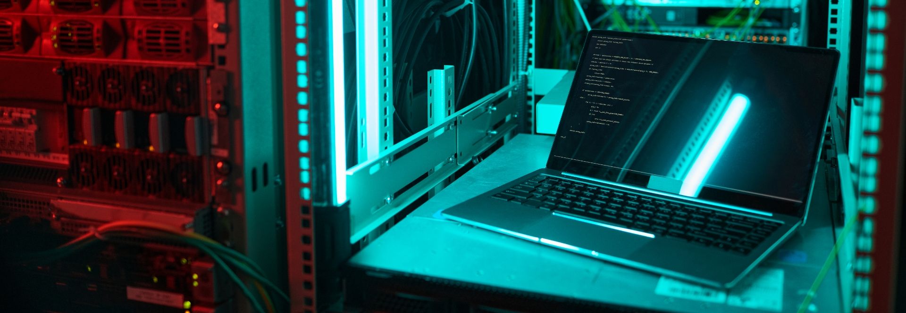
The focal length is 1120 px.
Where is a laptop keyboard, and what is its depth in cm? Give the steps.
Pixel: (644, 212)
Edges: (492, 196), (767, 237)
Apparent span = sqrt((767 - 492)^2 + (237 - 196)^2) = 278 px
Physical span: about 31.4 cm
Depth = focal length * physical span / apparent span = 1120 * 31.4 / 278 = 126.5 cm
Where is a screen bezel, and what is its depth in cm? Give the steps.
Pixel: (707, 190)
Edges: (566, 106), (818, 149)
Apparent span = sqrt((818 - 566)^2 + (149 - 106)^2) = 256 px
Physical span: about 30.0 cm
Depth = focal length * physical span / apparent span = 1120 * 30.0 / 256 = 131.2 cm
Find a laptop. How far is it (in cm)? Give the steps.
Pixel: (675, 155)
Edges: (447, 217), (830, 100)
Apparent span = sqrt((830 - 447)^2 + (217 - 100)^2) = 400 px
Physical span: about 48.0 cm
Depth = focal length * physical span / apparent span = 1120 * 48.0 / 400 = 134.4 cm
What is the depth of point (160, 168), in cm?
121.5
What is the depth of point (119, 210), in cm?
121.4
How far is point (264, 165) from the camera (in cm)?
121.8
